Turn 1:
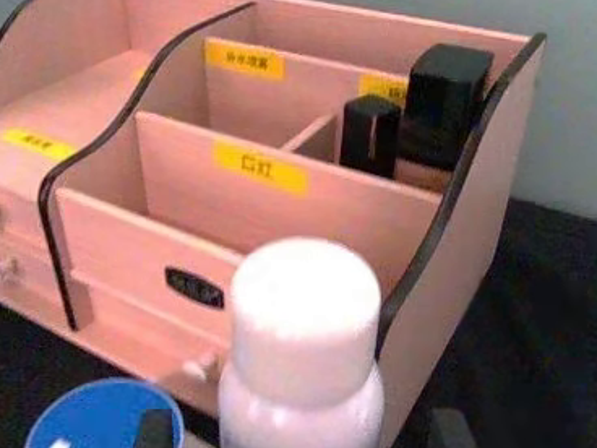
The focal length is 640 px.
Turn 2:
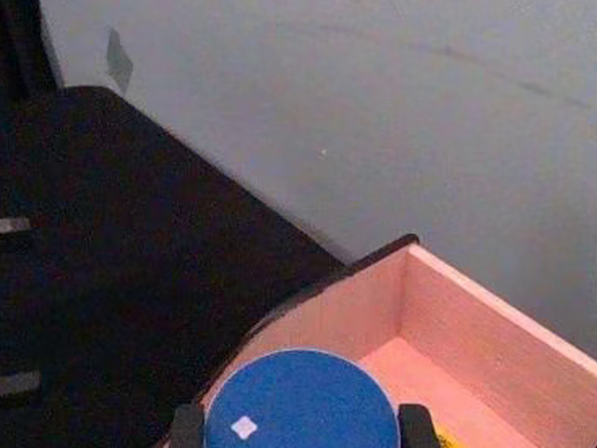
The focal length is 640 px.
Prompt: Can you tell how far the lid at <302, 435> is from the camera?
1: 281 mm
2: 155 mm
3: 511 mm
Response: 2

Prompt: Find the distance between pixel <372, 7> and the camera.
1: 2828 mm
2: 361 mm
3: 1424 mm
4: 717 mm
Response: 2

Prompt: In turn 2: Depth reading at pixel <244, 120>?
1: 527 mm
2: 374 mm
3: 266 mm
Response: 1

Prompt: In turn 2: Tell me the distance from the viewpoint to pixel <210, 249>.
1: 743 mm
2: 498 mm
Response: 2

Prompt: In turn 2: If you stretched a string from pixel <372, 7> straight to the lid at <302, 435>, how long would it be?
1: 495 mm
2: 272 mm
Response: 2

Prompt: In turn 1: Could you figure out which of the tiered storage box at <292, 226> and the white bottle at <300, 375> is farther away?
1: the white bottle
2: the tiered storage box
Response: 2

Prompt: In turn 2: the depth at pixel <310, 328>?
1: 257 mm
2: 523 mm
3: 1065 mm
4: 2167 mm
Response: 1

